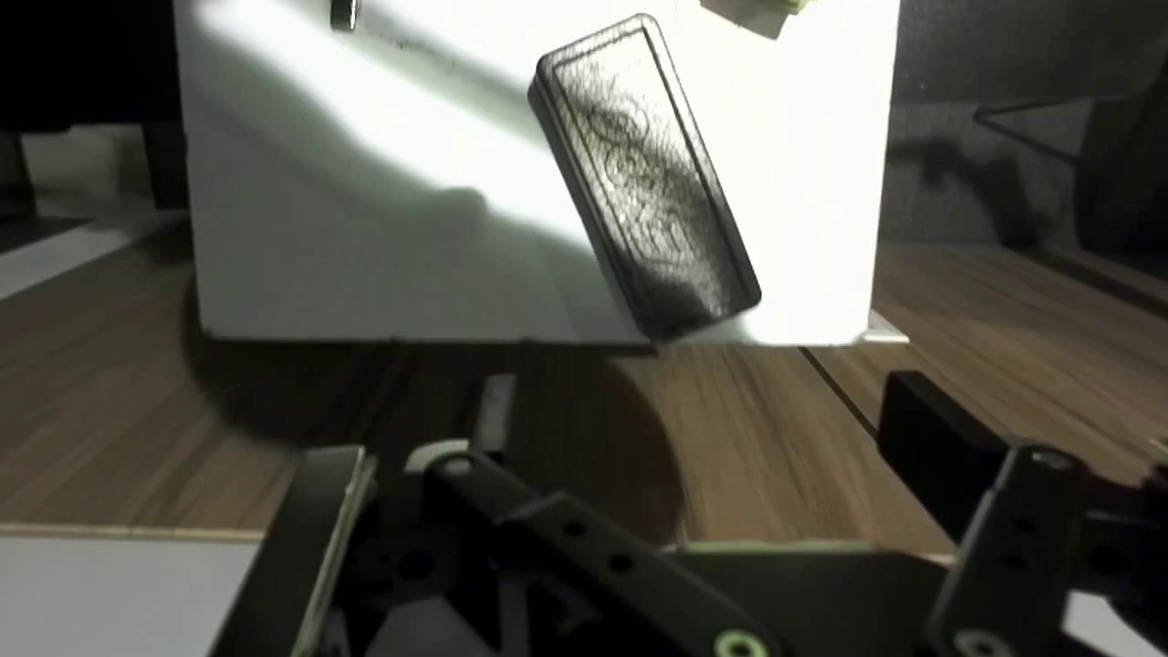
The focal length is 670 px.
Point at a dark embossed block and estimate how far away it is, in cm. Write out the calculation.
Position in the image: (610, 103)
Endpoints: (585, 39), (698, 329)
Apparent size = √((698 − 585)² + (329 − 39)²) = 311 px
Physical size ≈ 13.0 cm
Depth = focal length × physical size / apparent size = 670 × 13.0 / 311 = 28.0 cm
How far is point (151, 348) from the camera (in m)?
0.68
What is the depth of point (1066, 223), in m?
1.27
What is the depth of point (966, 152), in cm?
122.1
